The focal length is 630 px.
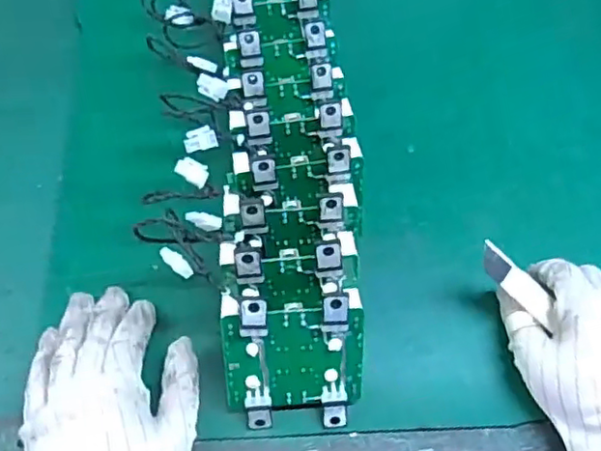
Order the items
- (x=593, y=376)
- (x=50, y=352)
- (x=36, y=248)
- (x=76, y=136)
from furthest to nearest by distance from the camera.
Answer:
1. (x=76, y=136)
2. (x=36, y=248)
3. (x=50, y=352)
4. (x=593, y=376)

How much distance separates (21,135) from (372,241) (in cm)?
29.4

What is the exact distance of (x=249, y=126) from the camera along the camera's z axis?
41.4cm

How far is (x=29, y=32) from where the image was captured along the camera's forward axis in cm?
56.4

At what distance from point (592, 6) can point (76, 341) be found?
0.559m

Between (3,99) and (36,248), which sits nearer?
(36,248)

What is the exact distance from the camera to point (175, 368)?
15.70 inches

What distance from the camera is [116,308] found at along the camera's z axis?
0.428m

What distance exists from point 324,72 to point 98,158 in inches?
7.74

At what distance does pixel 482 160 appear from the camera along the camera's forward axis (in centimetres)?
50.9

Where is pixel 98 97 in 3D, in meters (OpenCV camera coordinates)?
(-0.168, -0.107, 0.529)

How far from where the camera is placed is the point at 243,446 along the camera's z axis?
0.399m

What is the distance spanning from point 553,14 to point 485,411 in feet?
1.375

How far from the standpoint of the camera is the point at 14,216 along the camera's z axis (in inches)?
18.80

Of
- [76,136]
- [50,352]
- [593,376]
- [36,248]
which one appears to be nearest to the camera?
[593,376]

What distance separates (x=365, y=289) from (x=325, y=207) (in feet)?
0.314

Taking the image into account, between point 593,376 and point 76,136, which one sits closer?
point 593,376

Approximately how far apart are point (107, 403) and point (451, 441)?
0.217m

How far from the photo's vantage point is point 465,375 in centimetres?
42.1

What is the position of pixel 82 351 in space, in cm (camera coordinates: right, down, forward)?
(-13.7, 8.0, 39.9)

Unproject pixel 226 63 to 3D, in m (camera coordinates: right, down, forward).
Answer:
(-0.054, -0.118, 0.461)

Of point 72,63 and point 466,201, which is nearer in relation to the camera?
point 466,201

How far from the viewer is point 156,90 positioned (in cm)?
53.2
